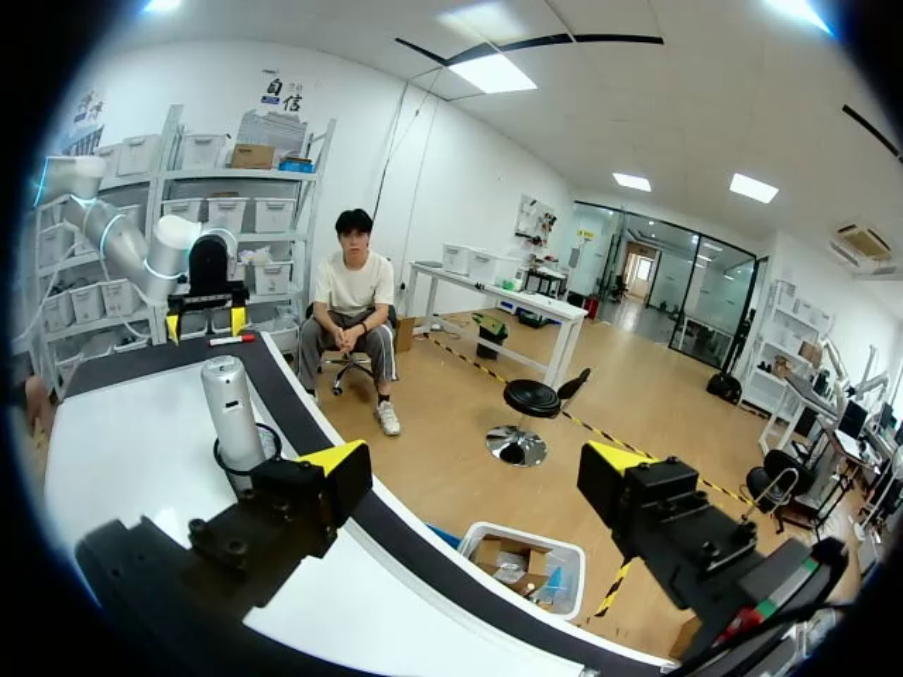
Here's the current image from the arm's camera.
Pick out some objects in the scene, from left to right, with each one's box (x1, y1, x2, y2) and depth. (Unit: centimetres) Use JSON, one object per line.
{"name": "cardboard box", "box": [231, 144, 275, 169], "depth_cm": 122.3}
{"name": "white plastic bin", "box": [254, 197, 295, 233], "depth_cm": 148.7}
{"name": "white plastic bin", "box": [254, 261, 292, 295], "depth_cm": 168.1}
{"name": "black office chair", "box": [305, 303, 398, 396], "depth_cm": 211.8}
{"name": "white table", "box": [406, 262, 587, 388], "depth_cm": 189.7}
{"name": "white plastic bin", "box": [443, 243, 471, 275], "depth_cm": 243.8}
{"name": "white plastic bin", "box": [459, 522, 586, 621], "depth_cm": 76.1}
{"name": "cardboard box", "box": [471, 536, 549, 595], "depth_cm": 69.6}
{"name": "black office chair", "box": [485, 368, 591, 467], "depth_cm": 168.8}

